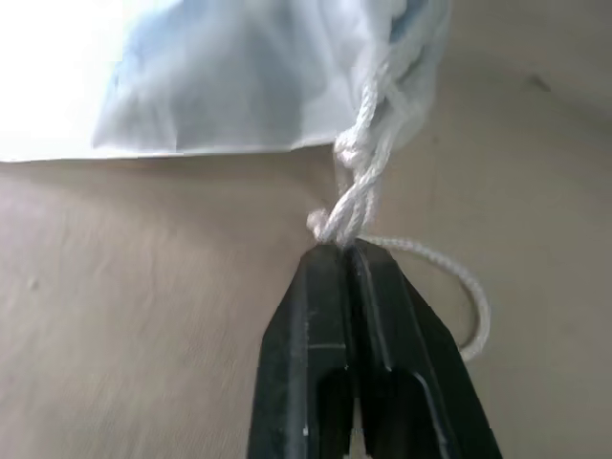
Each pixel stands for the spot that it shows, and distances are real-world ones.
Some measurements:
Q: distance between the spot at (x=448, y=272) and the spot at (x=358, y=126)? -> 2 in.
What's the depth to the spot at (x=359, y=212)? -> 4 in.
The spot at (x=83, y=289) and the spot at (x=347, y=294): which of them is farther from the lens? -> The spot at (x=83, y=289).
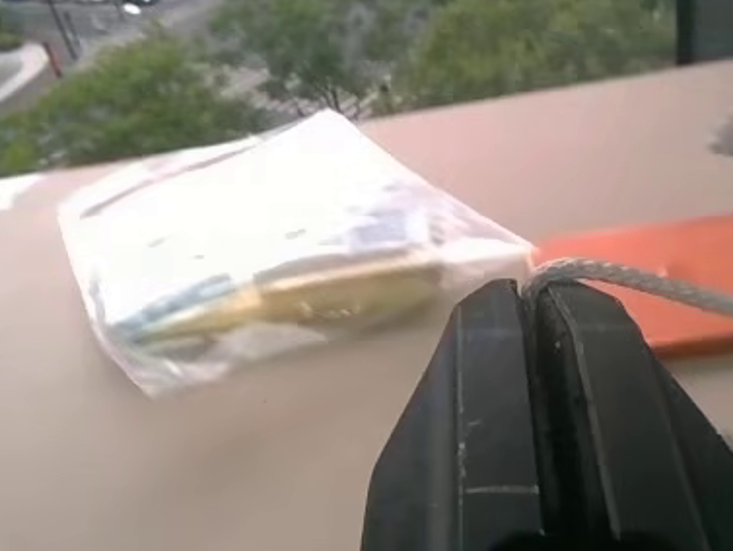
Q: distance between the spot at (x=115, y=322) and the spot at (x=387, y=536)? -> 13 in.
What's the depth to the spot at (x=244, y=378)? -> 13 in.
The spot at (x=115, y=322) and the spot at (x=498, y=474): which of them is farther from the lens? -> The spot at (x=115, y=322).
